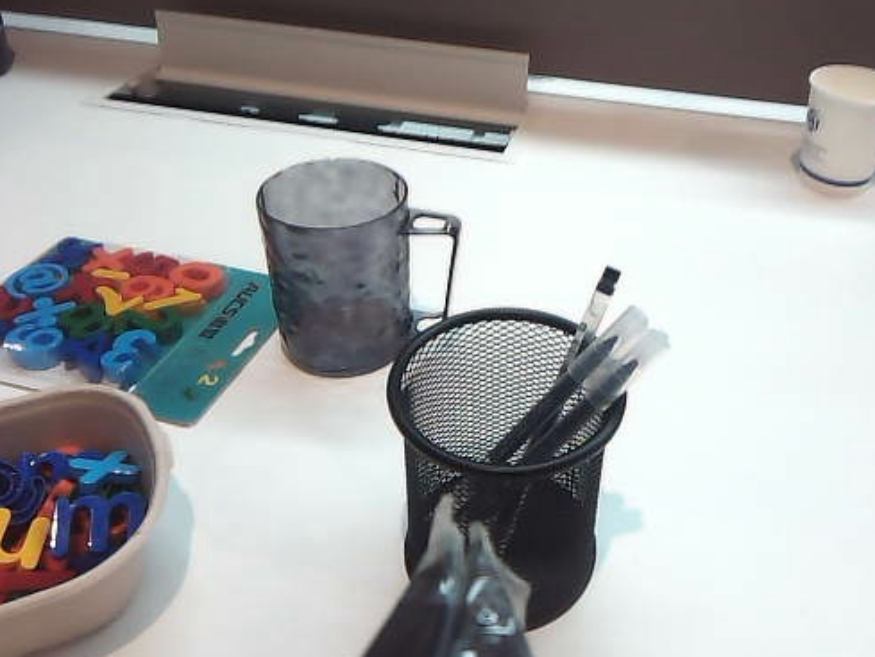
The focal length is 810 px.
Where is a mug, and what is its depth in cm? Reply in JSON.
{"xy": [358, 262], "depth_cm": 41.0}
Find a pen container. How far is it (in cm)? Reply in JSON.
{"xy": [475, 371], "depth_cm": 35.4}
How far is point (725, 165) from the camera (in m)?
0.686
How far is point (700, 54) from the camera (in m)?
0.737
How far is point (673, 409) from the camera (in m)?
0.439
